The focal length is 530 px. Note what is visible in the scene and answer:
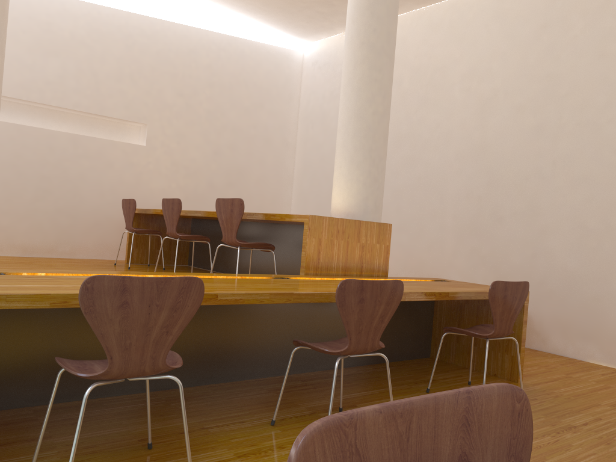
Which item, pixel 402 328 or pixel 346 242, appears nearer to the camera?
pixel 346 242

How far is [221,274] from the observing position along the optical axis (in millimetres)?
2883

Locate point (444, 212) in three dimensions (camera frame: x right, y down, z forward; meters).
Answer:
(1.44, -0.19, 5.64)

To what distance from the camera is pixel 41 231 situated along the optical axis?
5.74 m

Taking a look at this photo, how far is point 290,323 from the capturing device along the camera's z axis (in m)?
3.22

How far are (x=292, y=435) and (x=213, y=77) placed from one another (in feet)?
18.3

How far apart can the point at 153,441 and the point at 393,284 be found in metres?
1.16

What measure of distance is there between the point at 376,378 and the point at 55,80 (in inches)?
186

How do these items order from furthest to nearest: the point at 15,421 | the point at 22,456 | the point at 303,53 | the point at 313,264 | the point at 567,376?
the point at 303,53 → the point at 567,376 → the point at 313,264 → the point at 15,421 → the point at 22,456

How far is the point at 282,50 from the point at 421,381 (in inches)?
220

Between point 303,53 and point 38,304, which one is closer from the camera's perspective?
point 38,304

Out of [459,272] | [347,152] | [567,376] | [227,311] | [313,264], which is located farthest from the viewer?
[459,272]

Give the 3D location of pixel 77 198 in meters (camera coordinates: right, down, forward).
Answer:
(-2.57, -0.37, 5.95)

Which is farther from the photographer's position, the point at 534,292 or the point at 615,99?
the point at 534,292

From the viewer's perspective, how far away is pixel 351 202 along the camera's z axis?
4261mm

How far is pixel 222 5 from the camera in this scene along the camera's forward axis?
6621 mm

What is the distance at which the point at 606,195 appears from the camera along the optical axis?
4.37 m

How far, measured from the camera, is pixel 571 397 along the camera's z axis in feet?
10.7

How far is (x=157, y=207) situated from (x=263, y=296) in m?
4.65

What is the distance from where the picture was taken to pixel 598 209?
4.42 meters

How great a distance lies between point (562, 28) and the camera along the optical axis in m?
4.76

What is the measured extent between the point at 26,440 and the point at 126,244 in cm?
399

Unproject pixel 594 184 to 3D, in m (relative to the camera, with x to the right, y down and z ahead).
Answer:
(2.39, -0.38, 4.46)
